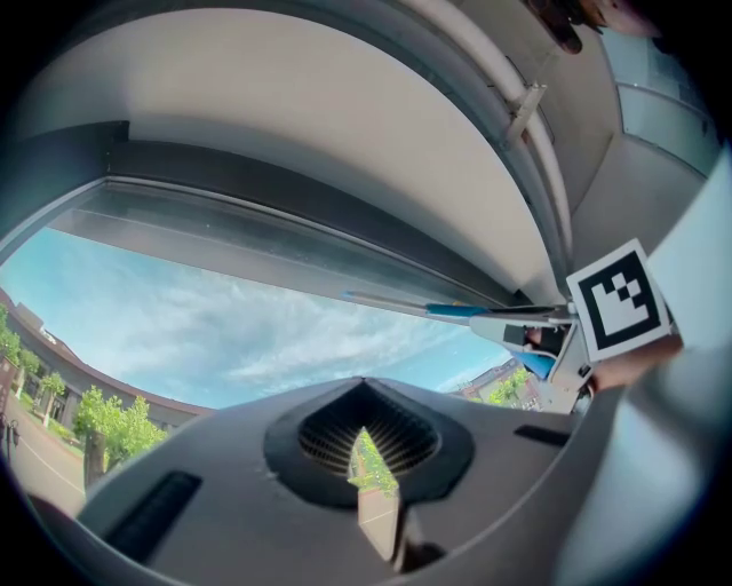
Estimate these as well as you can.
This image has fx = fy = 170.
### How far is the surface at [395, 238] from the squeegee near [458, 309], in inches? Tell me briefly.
Roughly 9.5 inches in a straight line.

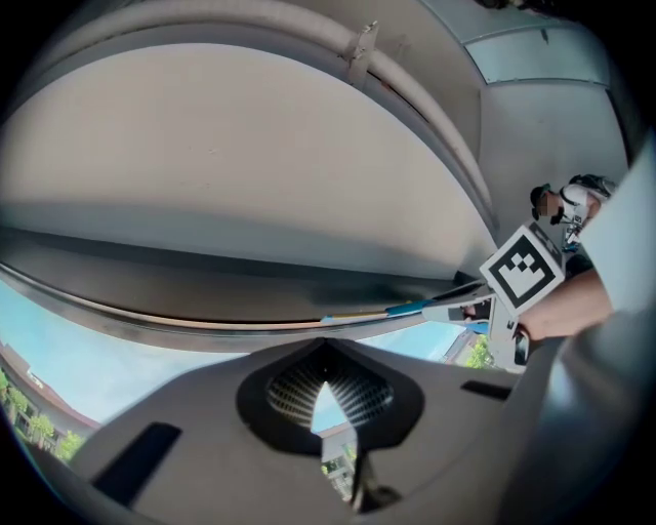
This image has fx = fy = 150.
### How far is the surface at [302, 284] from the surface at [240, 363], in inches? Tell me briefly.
Roughly 6.3 inches in a straight line.

